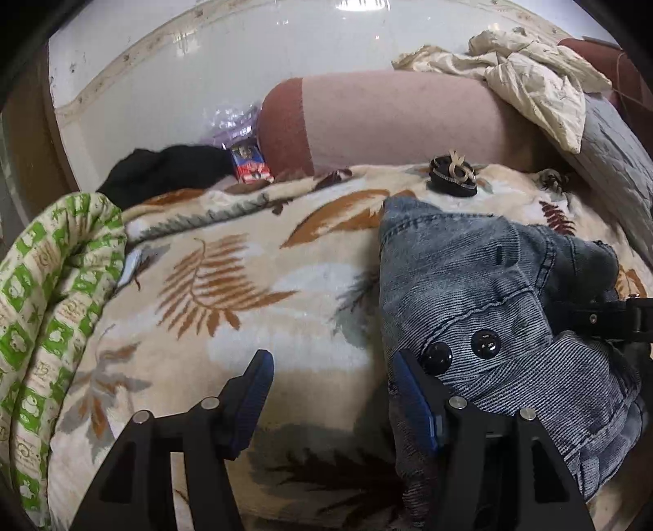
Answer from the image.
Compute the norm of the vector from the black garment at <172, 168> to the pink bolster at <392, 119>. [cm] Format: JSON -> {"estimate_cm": 40.7}
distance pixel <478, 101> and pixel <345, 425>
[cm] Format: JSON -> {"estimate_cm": 56.5}
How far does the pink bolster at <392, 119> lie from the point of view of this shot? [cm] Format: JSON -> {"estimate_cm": 35.5}
